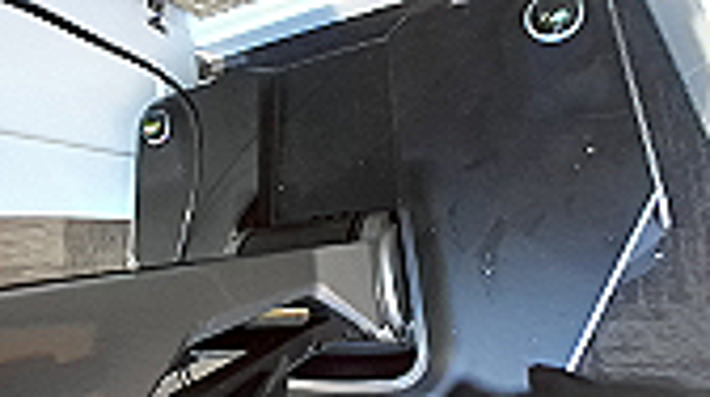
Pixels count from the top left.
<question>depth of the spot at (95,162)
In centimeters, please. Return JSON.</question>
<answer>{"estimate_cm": 58.5}</answer>
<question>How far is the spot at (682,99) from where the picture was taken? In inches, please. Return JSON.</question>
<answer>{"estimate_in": 22.2}</answer>
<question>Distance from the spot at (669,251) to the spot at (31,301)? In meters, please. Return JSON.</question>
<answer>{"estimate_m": 0.739}</answer>
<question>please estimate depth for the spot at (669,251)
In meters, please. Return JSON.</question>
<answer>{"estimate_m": 0.555}</answer>
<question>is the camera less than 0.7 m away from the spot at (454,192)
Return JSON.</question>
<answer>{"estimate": true}</answer>
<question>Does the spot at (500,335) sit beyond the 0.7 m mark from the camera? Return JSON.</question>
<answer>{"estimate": false}</answer>
